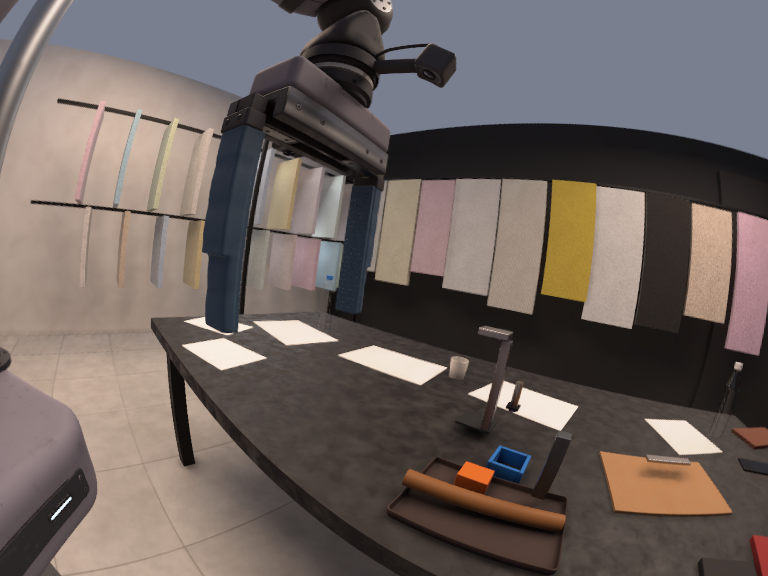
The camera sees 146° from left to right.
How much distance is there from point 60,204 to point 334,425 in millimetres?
2884

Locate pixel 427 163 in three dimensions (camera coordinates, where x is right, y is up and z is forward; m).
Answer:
(0.640, 1.832, 4.157)

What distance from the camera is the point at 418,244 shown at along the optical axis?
3.619 metres

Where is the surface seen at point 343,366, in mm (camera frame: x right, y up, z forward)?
(-143, -276, 1033)

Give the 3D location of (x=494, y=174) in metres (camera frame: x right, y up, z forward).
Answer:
(1.439, 1.479, 3.566)

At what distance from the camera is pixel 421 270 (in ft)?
11.780

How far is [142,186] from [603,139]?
5.461 metres

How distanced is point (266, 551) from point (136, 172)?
3686mm

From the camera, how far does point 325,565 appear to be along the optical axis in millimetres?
810

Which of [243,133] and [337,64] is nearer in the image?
[243,133]

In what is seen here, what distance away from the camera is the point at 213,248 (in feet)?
0.487

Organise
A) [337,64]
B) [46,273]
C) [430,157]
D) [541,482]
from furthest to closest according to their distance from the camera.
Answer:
[430,157] > [46,273] > [541,482] > [337,64]

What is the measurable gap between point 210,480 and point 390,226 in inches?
133.85

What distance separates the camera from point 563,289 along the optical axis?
8.596 feet

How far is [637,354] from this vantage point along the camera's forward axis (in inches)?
98.21

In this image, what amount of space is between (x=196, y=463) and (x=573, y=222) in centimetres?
356.2

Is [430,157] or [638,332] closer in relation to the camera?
[638,332]

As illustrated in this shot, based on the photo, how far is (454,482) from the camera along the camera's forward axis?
0.457 meters

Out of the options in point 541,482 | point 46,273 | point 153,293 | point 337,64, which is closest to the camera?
point 337,64

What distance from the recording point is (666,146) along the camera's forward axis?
85.46 inches

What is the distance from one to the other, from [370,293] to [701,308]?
14.527 ft

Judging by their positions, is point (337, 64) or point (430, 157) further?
point (430, 157)

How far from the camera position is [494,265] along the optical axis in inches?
120.49
